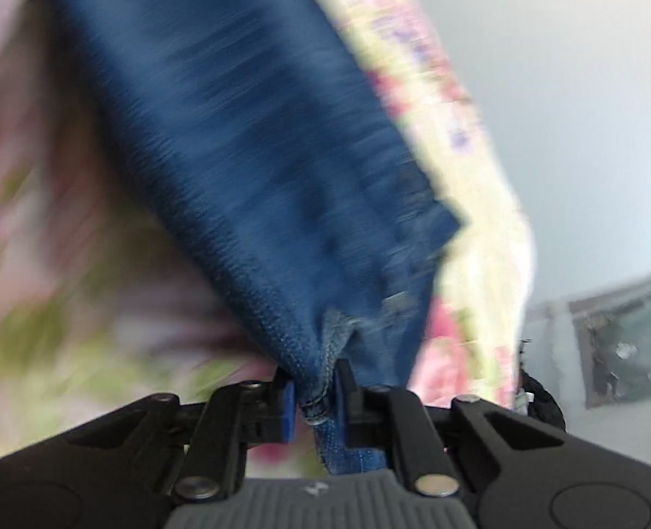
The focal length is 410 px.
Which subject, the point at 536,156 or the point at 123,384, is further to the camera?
the point at 536,156

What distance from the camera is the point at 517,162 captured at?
5.955 ft

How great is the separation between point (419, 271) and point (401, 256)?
0.133 ft

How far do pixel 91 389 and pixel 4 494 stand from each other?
103 millimetres

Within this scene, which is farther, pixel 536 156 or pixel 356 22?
pixel 536 156

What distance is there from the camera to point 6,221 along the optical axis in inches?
4.82

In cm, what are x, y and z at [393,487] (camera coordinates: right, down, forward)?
(1.1, 3.4, 5.6)

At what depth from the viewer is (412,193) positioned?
40.9 cm

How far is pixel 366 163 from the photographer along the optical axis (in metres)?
0.341

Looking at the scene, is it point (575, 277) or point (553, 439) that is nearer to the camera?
point (553, 439)

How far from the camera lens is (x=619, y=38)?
1.334m

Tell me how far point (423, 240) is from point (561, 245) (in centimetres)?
182.9

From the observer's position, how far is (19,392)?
11.3 centimetres

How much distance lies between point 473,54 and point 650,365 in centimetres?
196.4

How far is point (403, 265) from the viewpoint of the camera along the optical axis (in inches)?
14.11

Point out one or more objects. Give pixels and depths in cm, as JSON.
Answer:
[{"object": "pants", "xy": [236, 134], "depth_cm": 22.9}]

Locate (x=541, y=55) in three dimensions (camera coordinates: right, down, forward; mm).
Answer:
(1027, -999, 1565)

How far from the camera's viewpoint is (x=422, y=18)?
2.771 feet
